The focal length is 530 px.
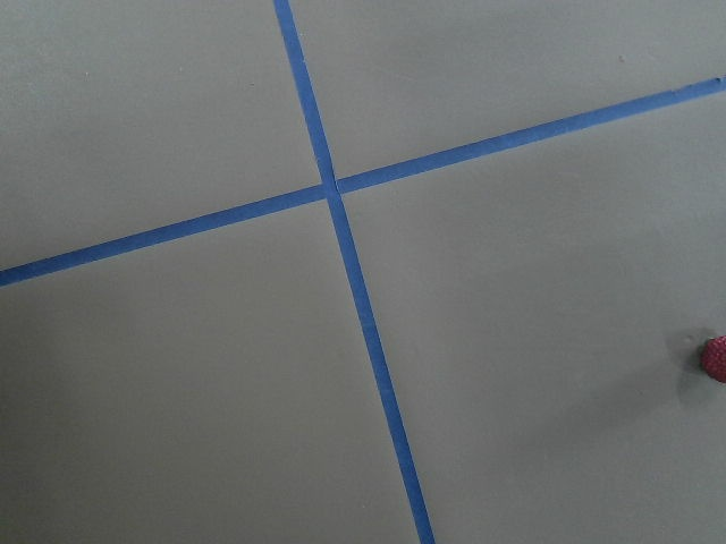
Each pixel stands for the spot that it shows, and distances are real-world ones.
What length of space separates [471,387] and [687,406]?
14.8 cm

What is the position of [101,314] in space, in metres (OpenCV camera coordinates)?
(-0.173, 0.026, 0.348)

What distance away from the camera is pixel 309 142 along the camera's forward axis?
0.344 m

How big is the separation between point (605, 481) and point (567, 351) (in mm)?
93

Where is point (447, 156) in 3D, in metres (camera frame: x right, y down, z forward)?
(0.055, -0.077, 0.346)

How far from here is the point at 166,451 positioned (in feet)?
1.156

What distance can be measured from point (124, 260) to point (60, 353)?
7.5 centimetres

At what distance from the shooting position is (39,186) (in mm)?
344

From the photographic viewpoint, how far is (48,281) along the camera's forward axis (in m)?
0.347

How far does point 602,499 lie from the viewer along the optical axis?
35.7 centimetres

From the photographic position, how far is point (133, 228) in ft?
1.134

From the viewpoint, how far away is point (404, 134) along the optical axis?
0.345m

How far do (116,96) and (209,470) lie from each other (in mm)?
254

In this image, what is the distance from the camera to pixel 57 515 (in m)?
0.354

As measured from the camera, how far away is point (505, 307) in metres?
0.350

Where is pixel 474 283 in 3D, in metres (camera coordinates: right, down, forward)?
(0.074, 0.006, 0.349)

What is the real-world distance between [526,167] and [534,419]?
16.9 cm

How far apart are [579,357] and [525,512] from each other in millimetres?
112
